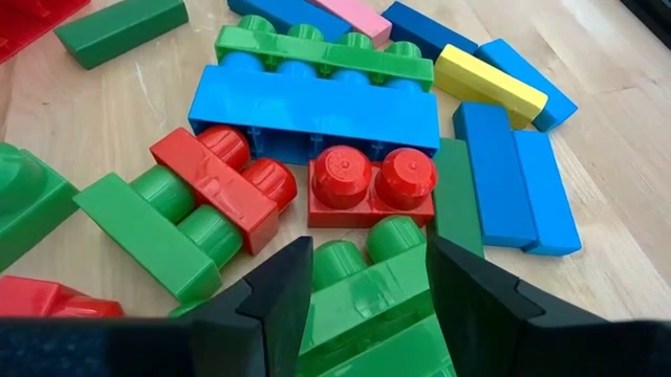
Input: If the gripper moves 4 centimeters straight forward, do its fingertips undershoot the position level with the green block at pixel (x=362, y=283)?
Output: No
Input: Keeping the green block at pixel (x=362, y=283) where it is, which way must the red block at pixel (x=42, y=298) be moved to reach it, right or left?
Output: right
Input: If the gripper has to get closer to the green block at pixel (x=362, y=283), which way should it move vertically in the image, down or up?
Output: down
